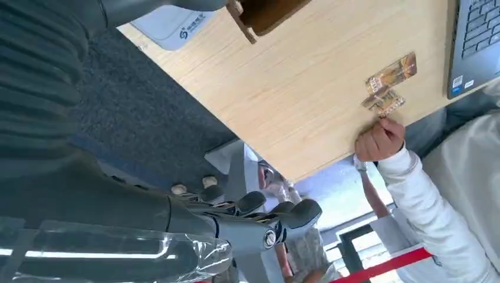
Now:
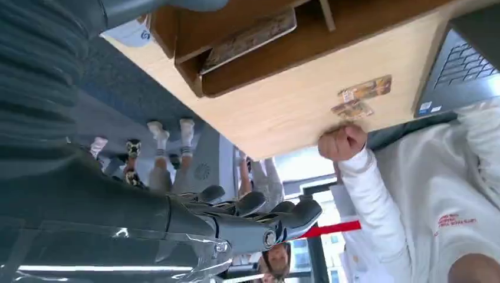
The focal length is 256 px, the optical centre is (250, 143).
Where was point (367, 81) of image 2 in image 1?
[392, 62]
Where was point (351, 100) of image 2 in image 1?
[380, 88]
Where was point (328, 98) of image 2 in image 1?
[356, 89]
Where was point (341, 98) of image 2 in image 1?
[370, 87]
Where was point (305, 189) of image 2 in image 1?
[342, 236]
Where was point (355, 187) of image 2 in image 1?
[405, 194]
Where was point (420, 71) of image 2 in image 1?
[443, 42]
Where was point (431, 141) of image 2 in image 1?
[471, 136]
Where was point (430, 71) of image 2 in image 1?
[453, 39]
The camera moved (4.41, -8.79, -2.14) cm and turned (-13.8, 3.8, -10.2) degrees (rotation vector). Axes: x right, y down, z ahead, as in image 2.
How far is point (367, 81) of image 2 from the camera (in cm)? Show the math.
Same point in image 1: (392, 62)
Lens distortion: small
Corrected for the turn = (392, 62) rotated by (13.8, -3.8, 10.2) degrees = (402, 20)
Parallax in y = 20 - 81 = -61 px
Pixels from centre = 20 - 143 = -123 px
Depth = (focal length × move down - pixels from centre × move ahead) / parallax = (256 × (-8.79) - (-123) × (-2.14)) / (-61) = (-2250.24 - 263.22) / (-61) = -2513.46 / (-61) = 41.2 cm
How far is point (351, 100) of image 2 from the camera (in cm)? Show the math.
Same point in image 1: (380, 88)
Lens distortion: small
Corrected for the turn = (380, 88) rotated by (13.8, -3.8, 10.2) degrees = (381, 46)
Parallax in y = 46 - 100 = -54 px
Pixels from centre = 46 - 143 = -97 px
Depth = (focal length × move down - pixels from centre × move ahead) / parallax = (256 × (-8.79) - (-97) × (-2.14)) / (-54) = (-2250.24 - 207.58) / (-54) = -2457.82 / (-54) = 45.5 cm
